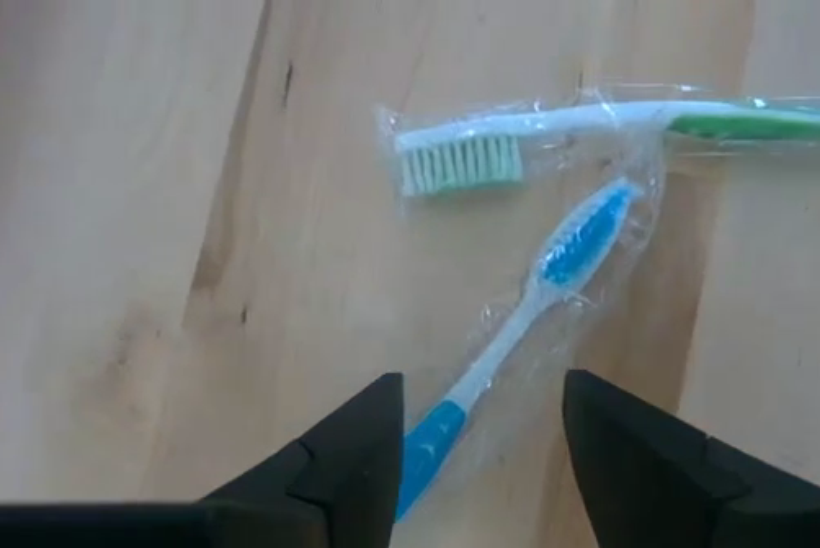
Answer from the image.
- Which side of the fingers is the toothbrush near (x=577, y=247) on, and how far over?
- I'd say 2.3 centimetres to the right.
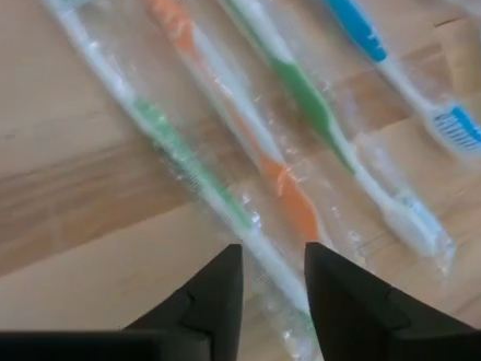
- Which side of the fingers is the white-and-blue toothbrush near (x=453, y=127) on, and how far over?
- I'd say 8.9 centimetres to the right.
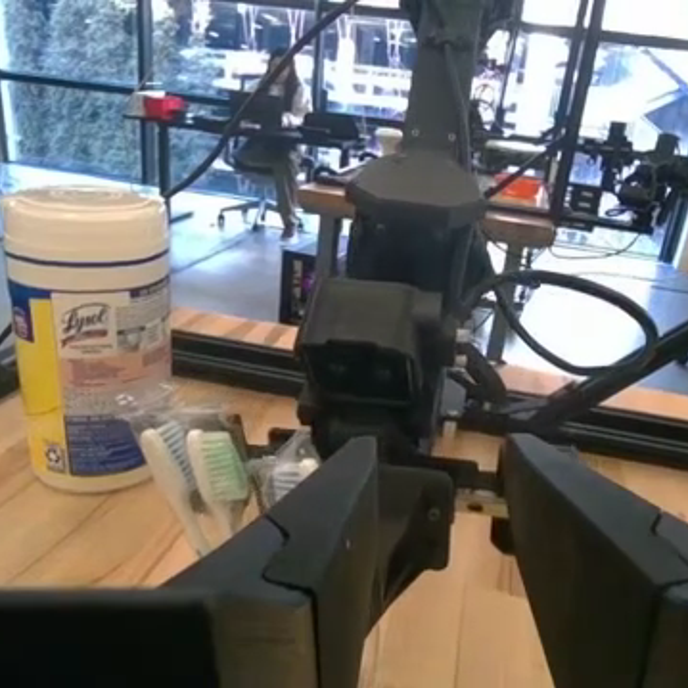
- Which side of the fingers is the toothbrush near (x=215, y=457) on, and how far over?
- I'd say 8.6 centimetres to the left.
